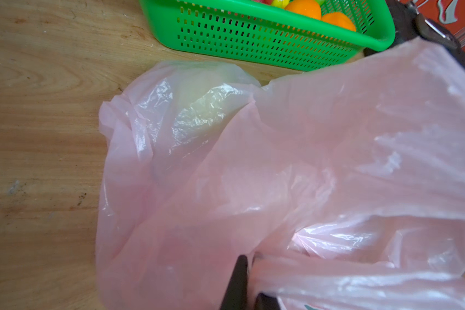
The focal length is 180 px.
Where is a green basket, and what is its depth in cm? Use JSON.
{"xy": [245, 30], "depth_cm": 22.0}
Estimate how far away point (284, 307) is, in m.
0.08
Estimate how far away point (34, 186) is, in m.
0.16
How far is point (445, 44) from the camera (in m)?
0.39
